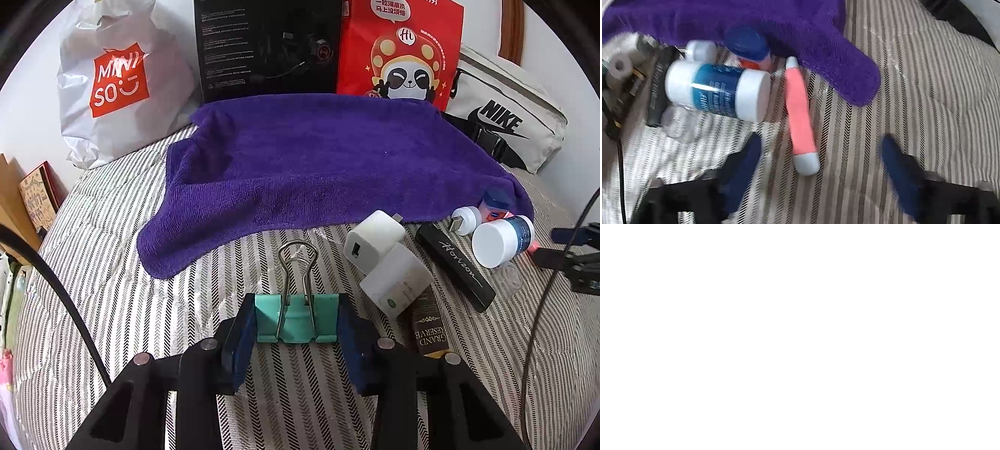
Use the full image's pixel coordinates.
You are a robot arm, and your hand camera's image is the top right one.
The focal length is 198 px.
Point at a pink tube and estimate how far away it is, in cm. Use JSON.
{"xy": [798, 109], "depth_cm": 13.4}
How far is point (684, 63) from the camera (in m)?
0.119
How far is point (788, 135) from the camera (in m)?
0.136
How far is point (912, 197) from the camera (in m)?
0.067
